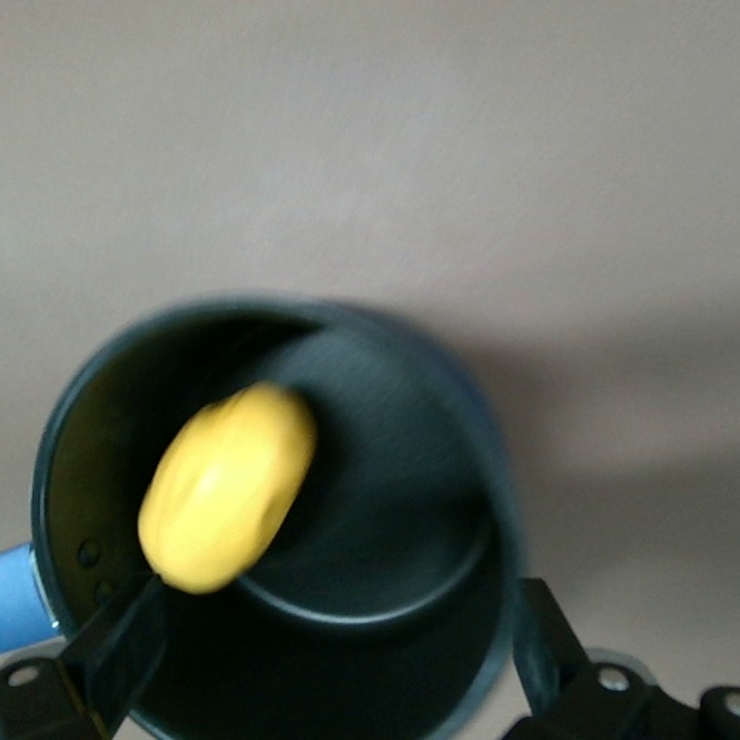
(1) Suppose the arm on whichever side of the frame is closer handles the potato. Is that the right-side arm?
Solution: no
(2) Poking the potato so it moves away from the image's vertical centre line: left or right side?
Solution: right
